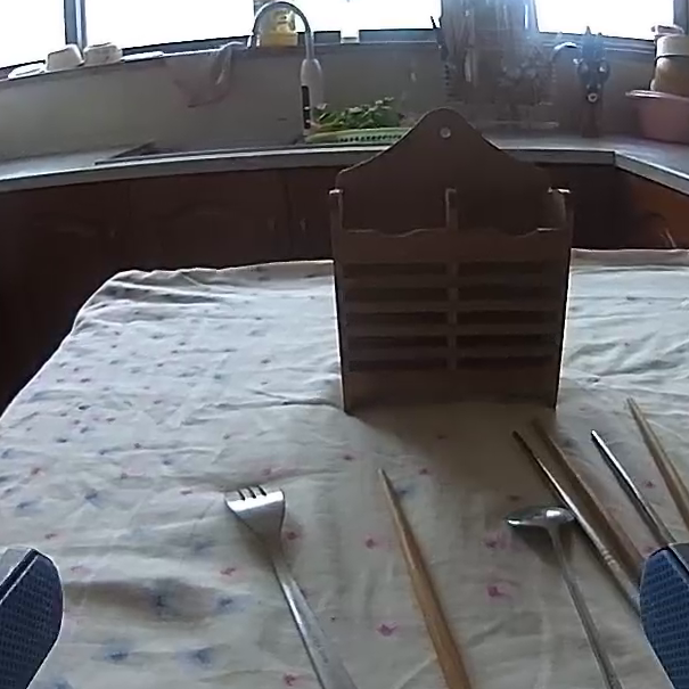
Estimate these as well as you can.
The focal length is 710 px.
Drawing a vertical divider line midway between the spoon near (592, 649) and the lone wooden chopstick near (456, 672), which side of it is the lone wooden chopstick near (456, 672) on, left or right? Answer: left
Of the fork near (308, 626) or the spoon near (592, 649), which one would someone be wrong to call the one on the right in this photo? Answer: the fork
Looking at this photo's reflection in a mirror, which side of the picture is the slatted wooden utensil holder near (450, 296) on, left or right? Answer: left
